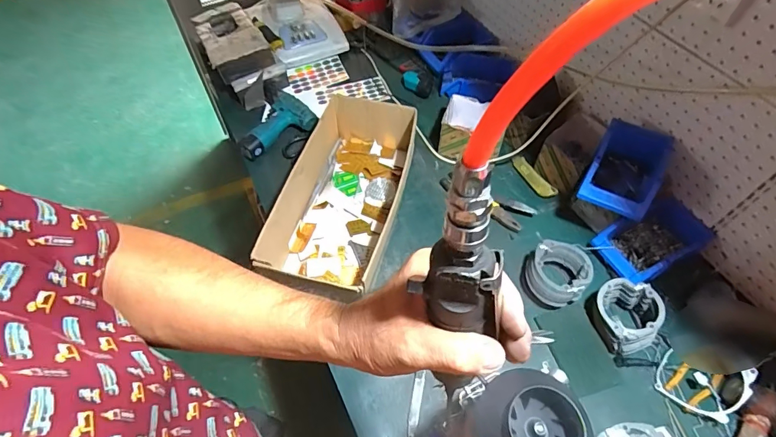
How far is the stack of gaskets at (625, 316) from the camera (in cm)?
72.5
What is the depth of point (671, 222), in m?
0.770
